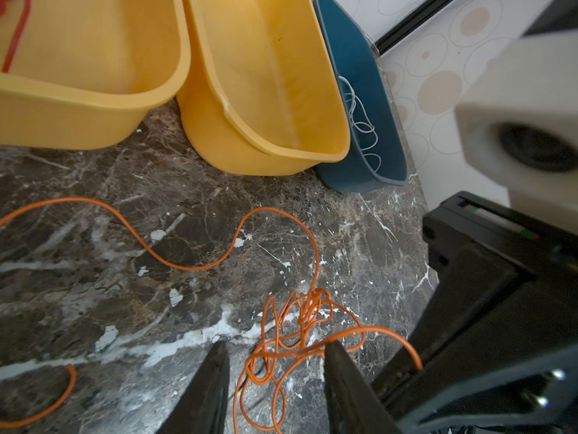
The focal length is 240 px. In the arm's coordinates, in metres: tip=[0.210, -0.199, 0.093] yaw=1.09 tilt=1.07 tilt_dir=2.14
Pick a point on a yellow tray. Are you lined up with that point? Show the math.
Yellow tray: at (102, 62)
Going straight down, the gripper lands at: (180, 346)
Error right in the image ≈ -0.080 m
Error up in the image ≈ 0.160 m
Image right, in the arm's axes = (cos(yaw), sin(yaw)) = (cos(1.09), sin(1.09)) = (0.462, 0.887)
Image up, in the arm's axes = (-sin(yaw), cos(yaw)) = (-0.887, 0.462)
Move = error right × image right + error up × image up = -0.080 × (0.462, 0.887) + 0.160 × (-0.887, 0.462) = (-0.179, 0.003) m
Goal = tip + move = (0.210, -0.199) + (-0.179, 0.003) = (0.031, -0.196) m
Length of the move = √((-0.179)² + 0.003²) = 0.179 m
Lined up (within 0.02 m)? 0.179 ≥ 0.02, so no
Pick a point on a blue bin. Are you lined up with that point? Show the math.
Blue bin: at (350, 175)
Going straight down, the gripper lands at: (180, 346)
Error right in the image ≈ 0.154 m
Error up in the image ≈ 0.159 m
Image right, in the arm's axes = (cos(yaw), sin(yaw)) = (cos(1.09), sin(1.09)) = (0.462, 0.887)
Image up, in the arm's axes = (-sin(yaw), cos(yaw)) = (-0.887, 0.462)
Move = error right × image right + error up × image up = 0.154 × (0.462, 0.887) + 0.159 × (-0.887, 0.462) = (-0.070, 0.210) m
Goal = tip + move = (0.210, -0.199) + (-0.070, 0.210) = (0.140, 0.011) m
Length of the move = √((-0.070)² + 0.210²) = 0.221 m
Lined up (within 0.02 m)? 0.221 ≥ 0.02, so no
